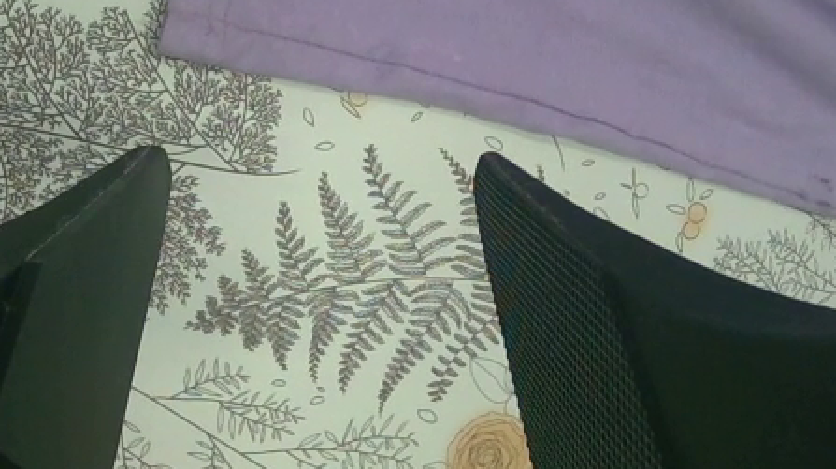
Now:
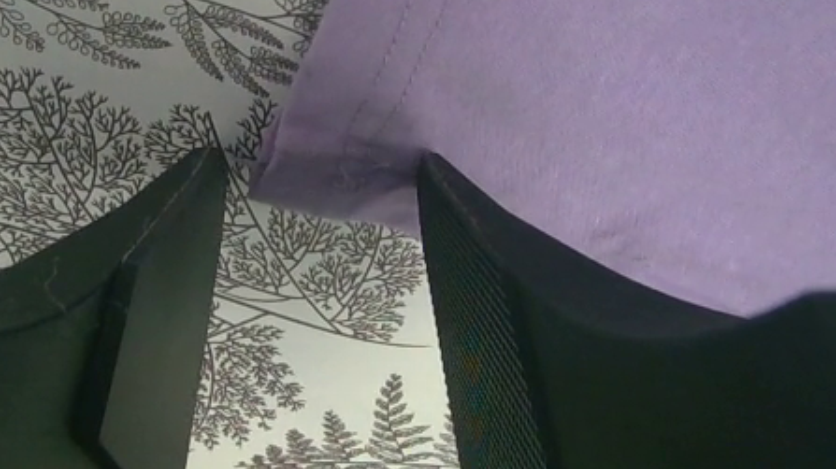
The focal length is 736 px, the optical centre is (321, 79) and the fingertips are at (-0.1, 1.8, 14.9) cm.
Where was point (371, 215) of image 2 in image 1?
[237, 68]
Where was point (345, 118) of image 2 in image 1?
[205, 0]
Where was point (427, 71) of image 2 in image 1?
out of view
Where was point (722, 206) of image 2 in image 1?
[435, 18]
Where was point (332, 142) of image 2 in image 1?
[202, 18]
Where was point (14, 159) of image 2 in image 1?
out of view
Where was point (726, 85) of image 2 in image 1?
out of view
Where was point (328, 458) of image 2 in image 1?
[253, 300]
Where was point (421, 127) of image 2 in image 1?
out of view
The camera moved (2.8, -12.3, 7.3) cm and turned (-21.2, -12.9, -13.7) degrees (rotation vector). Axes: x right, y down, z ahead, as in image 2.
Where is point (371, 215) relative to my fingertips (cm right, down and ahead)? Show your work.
In image 1: (237, 68)
Lens distortion: small
Corrected for the turn = (237, 68) rotated by (21.2, 12.9, 13.7) degrees = (444, -219)
Shift in y = -219 - 215 = -434 px
Pixels from centre = -219 - 79 = -298 px
Depth = (focal length * move down - pixels from centre * move ahead) / shift = (736 * (-12.3) - (-298) * 7.3) / (-434) = (-9052.8 - (-2175.4)) / (-434) = -6877.4 / (-434) = 15.8 cm
Right of the camera = (x - centre x) * depth / focal length = (371 - 321) * 15.8 / 736 = 1.1 cm
Down from the camera = (y - centre y) * depth / focal length = (215 - 79) * 15.8 / 736 = 2.9 cm
From the fingertips = (right, down, depth) - fingertips = (1.1, 2.9, 15.8) - (-0.1, 1.8, 14.9) = (1.2, 1.1, 0.9) cm
Would closing now pinch that exact spot? maybe
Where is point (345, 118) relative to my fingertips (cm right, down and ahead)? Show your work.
In image 1: (205, 0)
Lens distortion: small
Corrected for the turn = (205, 0) rotated by (21.2, 12.9, 13.7) degrees = (428, -307)
Shift in y = -307 - 118 = -425 px
Pixels from centre = -307 - 79 = -386 px
Depth = (focal length * move down - pixels from centre * move ahead) / shift = (736 * (-12.3) - (-386) * 7.3) / (-425) = (-9052.8 - (-2817.8)) / (-425) = -6235 / (-425) = 14.7 cm
Right of the camera = (x - centre x) * depth / focal length = (345 - 321) * 14.7 / 736 = 0.5 cm
Down from the camera = (y - centre y) * depth / focal length = (118 - 79) * 14.7 / 736 = 0.8 cm
From the fingertips = (right, down, depth) - fingertips = (0.5, 0.8, 14.7) - (-0.1, 1.8, 14.9) = (0.6, -1.0, -0.2) cm
Would closing now pinch that exact spot? maybe
